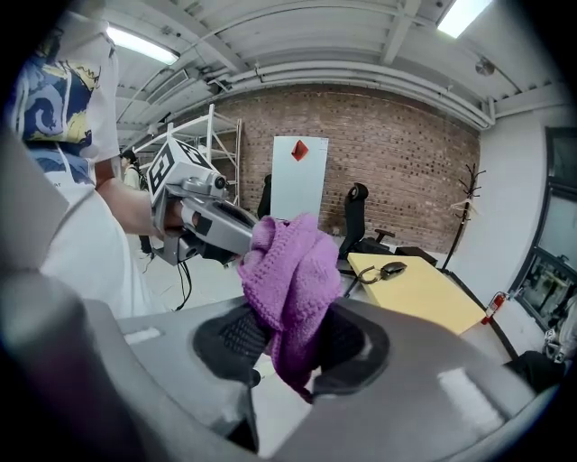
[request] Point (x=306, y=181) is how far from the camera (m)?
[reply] 1.24
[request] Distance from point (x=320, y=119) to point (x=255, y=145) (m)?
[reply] 0.99
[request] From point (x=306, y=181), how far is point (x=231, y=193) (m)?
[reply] 1.45
